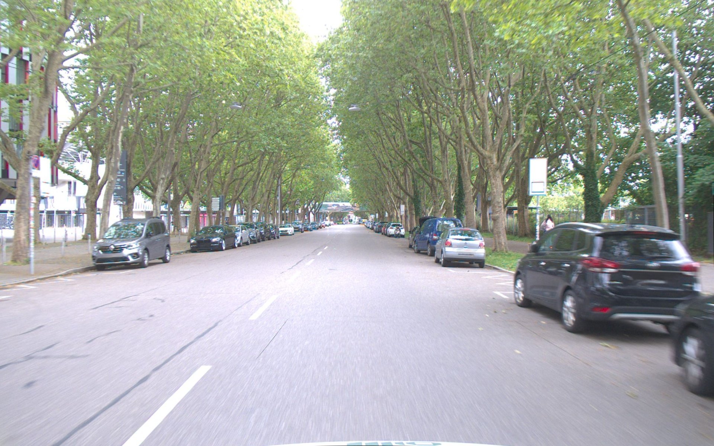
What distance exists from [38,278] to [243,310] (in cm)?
1163

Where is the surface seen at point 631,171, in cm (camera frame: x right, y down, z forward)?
(1659, -280, 3708)

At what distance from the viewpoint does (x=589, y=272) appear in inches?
343

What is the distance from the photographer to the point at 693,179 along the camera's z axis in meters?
25.5

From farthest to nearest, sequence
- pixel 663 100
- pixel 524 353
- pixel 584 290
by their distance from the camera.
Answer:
pixel 663 100, pixel 584 290, pixel 524 353

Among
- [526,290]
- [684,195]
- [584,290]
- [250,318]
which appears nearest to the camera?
[584,290]

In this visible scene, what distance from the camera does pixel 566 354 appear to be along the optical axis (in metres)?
7.30

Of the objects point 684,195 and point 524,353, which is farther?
point 684,195

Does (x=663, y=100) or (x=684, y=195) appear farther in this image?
(x=663, y=100)

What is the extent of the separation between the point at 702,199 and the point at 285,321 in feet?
74.3

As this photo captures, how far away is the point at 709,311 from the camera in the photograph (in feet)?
19.0

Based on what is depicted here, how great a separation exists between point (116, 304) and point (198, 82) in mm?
21164

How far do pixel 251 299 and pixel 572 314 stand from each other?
600 centimetres

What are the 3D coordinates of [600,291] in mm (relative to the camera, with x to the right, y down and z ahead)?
(3366, 971, 8501)

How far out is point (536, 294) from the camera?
10947 millimetres

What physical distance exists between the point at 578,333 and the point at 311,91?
45.1 metres

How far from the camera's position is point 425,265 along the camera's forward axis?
23073 millimetres

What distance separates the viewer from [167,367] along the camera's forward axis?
6.28 metres

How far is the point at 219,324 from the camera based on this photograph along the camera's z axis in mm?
8833

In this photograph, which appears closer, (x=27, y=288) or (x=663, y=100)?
(x=27, y=288)

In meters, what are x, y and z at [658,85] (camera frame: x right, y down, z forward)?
(18.65, -8.03, 37.84)

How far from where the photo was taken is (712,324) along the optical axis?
5.65 metres

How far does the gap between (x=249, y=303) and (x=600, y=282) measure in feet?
20.3
